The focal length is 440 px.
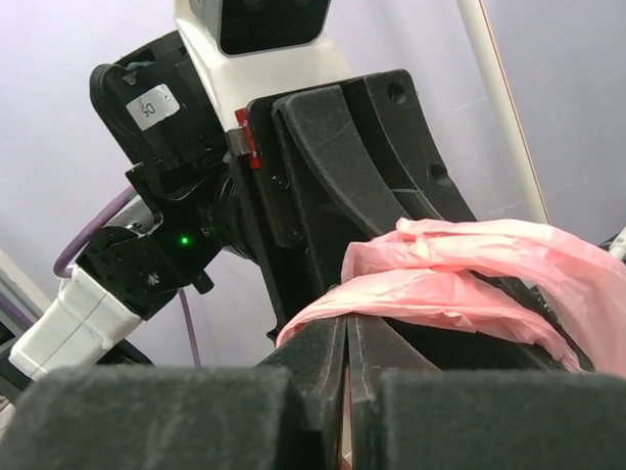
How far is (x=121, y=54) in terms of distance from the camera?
0.562 m

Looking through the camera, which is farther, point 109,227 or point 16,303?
point 16,303

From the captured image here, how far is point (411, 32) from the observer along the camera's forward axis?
0.616 m

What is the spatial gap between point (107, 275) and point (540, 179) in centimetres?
69.1

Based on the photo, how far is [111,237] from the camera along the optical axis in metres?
0.258

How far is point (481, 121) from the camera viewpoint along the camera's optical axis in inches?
26.57

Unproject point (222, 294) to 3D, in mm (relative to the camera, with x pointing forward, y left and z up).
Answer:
(691, 137, -92)

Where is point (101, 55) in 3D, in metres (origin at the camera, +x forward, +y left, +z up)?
(0.559, 0.255, 0.217)

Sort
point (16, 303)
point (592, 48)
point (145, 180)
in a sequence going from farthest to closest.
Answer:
point (592, 48) > point (16, 303) > point (145, 180)

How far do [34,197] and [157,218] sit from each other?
450mm

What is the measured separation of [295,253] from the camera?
0.160m

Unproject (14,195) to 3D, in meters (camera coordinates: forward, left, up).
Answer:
(0.595, 0.377, 0.050)

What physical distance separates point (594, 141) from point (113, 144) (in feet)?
2.449

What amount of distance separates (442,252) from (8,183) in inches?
24.94

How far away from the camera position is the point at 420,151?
150 millimetres

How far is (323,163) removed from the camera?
0.134m

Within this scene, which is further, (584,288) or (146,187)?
(146,187)

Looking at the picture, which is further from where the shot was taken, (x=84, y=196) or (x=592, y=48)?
(x=592, y=48)

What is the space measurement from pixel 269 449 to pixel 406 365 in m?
0.052

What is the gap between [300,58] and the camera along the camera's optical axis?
0.166m

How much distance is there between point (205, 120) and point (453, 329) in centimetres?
15.0

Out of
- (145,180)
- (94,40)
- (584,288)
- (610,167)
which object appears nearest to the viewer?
(584,288)

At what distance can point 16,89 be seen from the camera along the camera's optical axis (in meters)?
0.559
